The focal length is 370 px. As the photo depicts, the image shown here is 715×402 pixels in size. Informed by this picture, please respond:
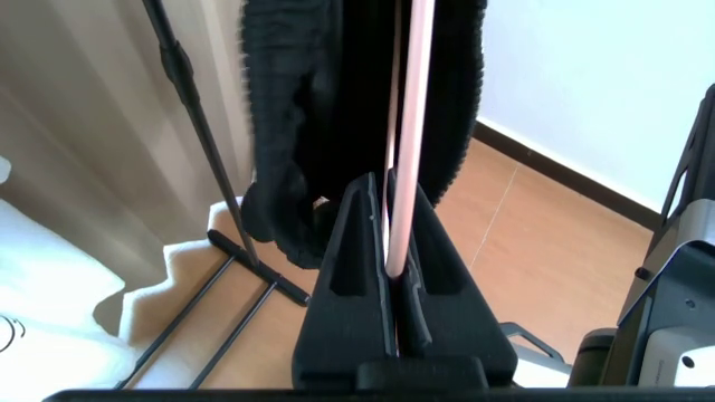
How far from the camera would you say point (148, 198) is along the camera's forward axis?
90.1 cm

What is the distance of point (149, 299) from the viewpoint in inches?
43.29

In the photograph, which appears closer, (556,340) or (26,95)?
(26,95)

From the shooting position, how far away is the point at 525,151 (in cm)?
137.4

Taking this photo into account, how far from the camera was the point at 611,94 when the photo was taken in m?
1.070

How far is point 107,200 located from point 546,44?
4.126 ft

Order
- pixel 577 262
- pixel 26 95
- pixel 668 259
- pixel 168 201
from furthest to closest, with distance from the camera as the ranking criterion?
pixel 577 262 > pixel 168 201 > pixel 26 95 > pixel 668 259

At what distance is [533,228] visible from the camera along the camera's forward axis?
4.212 ft

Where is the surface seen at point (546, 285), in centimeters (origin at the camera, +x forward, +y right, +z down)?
(117.5, 62.6, 27.9)

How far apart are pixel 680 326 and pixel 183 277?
3.894 feet

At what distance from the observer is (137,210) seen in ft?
3.024

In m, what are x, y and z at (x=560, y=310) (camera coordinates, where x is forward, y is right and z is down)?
(1.130, 0.645, 0.350)

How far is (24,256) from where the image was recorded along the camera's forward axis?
1.786 ft

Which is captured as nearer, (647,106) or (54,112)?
(54,112)

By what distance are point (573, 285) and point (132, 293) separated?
1.402 metres

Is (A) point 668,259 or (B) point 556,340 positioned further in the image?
(B) point 556,340

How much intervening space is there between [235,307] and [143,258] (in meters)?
0.300

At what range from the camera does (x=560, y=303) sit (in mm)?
1145

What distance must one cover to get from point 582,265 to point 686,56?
0.663m

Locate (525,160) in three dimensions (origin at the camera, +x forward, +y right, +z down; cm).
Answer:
(140.2, 66.1, -15.4)

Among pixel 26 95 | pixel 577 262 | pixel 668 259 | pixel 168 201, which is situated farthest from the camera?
pixel 577 262

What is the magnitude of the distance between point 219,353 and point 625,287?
1.291m

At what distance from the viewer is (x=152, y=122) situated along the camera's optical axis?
30.80 inches
